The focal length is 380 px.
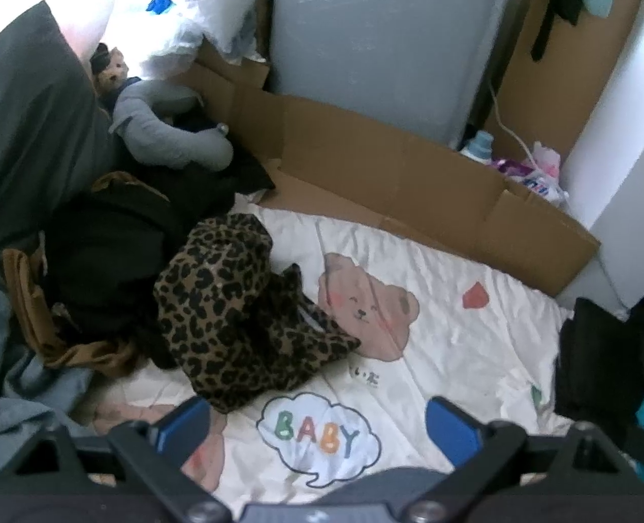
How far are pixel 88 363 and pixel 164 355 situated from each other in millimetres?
120

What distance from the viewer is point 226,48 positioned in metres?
0.66

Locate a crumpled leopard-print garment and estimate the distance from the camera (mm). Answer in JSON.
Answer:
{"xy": [239, 316], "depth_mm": 465}

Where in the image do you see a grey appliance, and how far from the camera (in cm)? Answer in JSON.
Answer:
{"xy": [382, 41], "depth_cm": 62.0}

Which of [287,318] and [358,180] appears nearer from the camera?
[287,318]

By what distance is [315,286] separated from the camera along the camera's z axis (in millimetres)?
666

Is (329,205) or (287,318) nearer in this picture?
(287,318)

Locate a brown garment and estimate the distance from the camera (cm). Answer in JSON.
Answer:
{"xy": [41, 326], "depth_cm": 42.1}

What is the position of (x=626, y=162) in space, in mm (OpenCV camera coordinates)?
(552, -205, 504)

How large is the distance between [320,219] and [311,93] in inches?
11.06

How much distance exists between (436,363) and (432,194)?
379 mm

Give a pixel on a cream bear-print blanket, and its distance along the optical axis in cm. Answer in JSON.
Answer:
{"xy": [453, 341], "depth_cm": 63.0}

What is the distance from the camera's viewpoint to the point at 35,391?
0.42 m

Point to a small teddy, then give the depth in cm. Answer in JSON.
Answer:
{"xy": [110, 69], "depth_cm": 60.9}

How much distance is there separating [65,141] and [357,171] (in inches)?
24.44

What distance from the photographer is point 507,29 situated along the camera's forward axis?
2.215ft

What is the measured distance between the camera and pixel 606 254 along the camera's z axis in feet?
2.00

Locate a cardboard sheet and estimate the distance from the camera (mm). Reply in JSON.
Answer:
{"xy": [422, 189], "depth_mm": 797}

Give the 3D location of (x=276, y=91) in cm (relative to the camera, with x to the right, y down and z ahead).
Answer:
(-10.0, -38.9, 78.8)

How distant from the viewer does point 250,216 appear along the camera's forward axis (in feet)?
2.04

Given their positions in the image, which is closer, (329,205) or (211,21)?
(211,21)

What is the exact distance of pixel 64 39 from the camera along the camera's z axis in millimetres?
499

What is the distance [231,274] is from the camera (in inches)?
18.63
